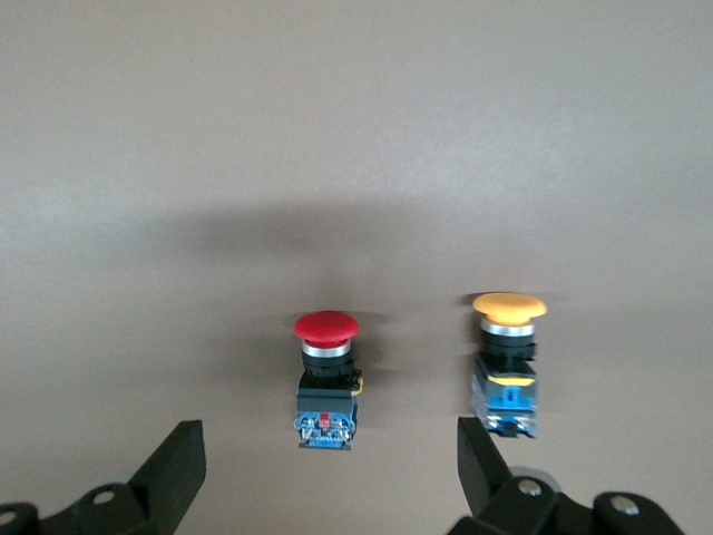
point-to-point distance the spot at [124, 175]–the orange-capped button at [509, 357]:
250 mm.
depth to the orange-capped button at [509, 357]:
235 mm.
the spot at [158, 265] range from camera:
269 mm.
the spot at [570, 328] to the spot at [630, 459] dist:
96 mm.
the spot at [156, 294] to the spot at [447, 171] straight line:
195 mm.
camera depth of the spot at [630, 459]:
269 mm.
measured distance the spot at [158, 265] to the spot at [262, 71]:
133 mm.
